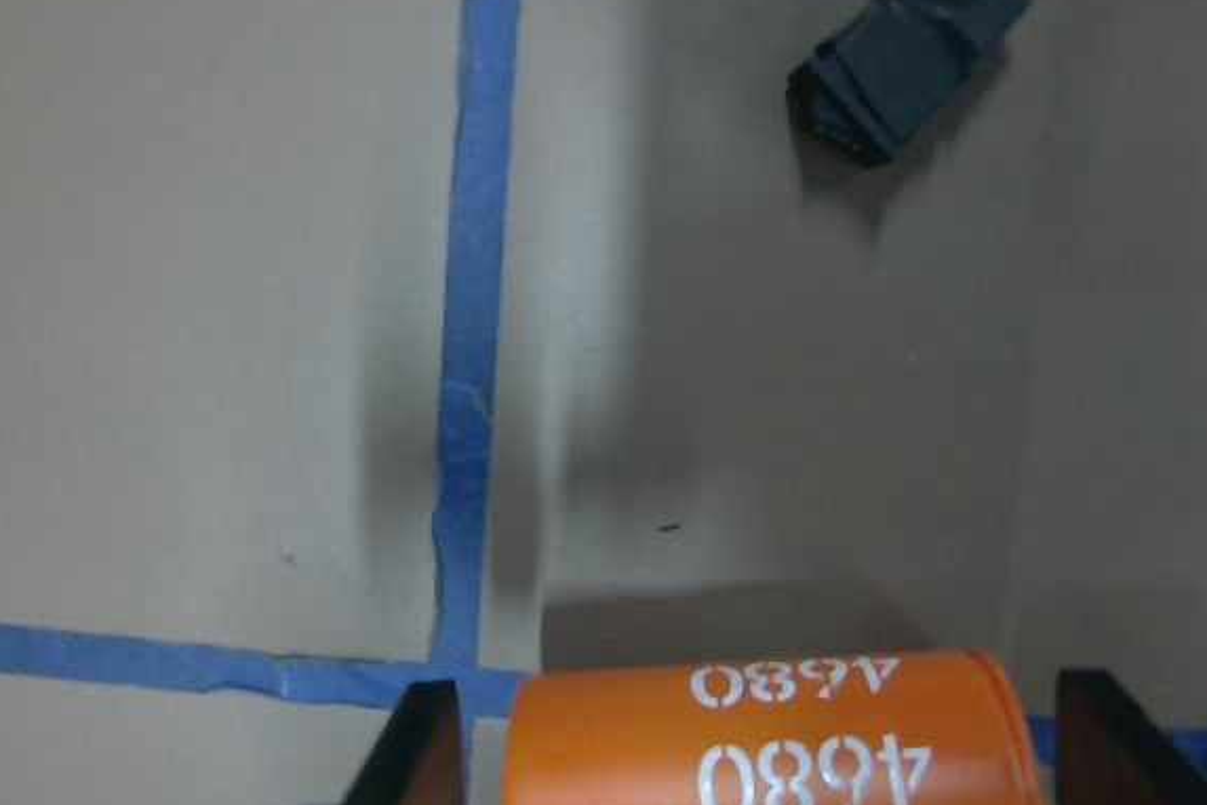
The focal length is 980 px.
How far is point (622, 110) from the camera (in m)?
0.170
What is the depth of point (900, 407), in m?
0.177
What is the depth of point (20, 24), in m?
0.169
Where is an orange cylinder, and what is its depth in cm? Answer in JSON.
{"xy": [763, 723], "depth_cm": 15.1}
